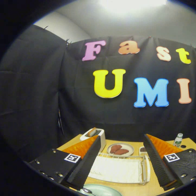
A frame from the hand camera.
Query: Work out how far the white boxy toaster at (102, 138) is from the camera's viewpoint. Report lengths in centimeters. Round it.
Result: 59 centimeters
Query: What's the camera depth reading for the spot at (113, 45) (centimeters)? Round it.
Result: 88 centimeters
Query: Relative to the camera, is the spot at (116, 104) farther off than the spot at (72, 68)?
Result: no
